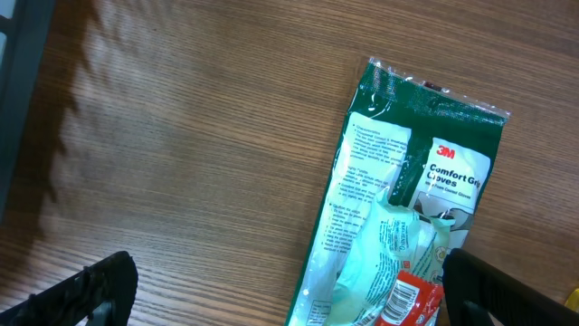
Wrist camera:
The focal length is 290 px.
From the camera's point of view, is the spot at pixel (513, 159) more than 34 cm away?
Nope

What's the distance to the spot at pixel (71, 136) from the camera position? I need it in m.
Around 0.238 m

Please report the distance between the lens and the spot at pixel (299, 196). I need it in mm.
Around 250 mm

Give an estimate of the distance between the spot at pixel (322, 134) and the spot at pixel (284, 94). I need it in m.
Around 0.046 m

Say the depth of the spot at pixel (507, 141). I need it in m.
Around 0.261 m

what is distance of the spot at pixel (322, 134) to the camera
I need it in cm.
Around 25.0 cm

